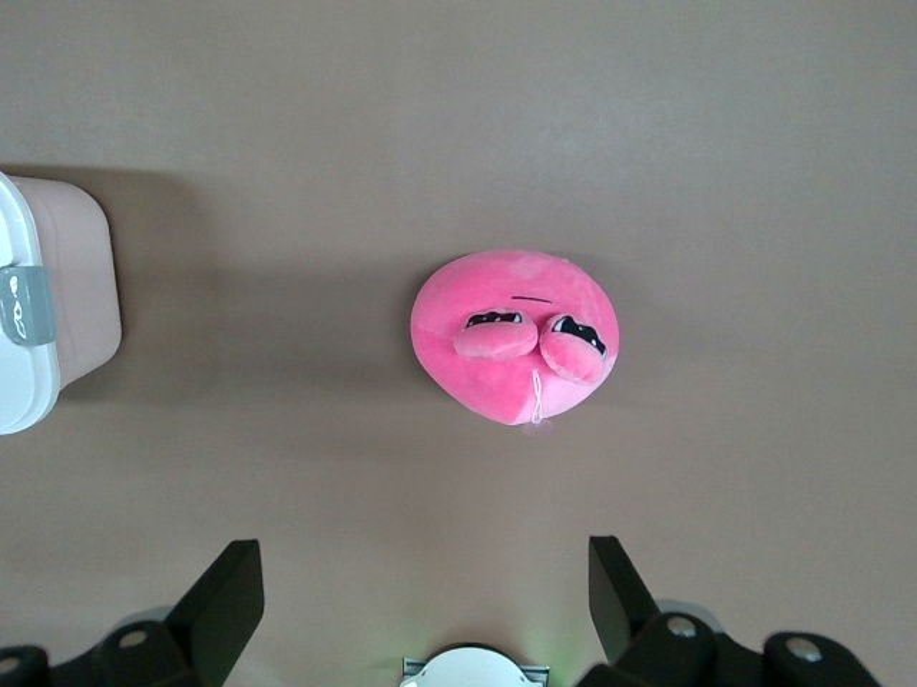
### How far does the hand need to go straight ahead to be even with the toy at pixel (513, 329) (centimeters)?
Approx. 24.3 cm.

### Can you confirm the jaws are lined up with the toy at pixel (513, 329) to within 3 cm? Answer yes or no.
No.

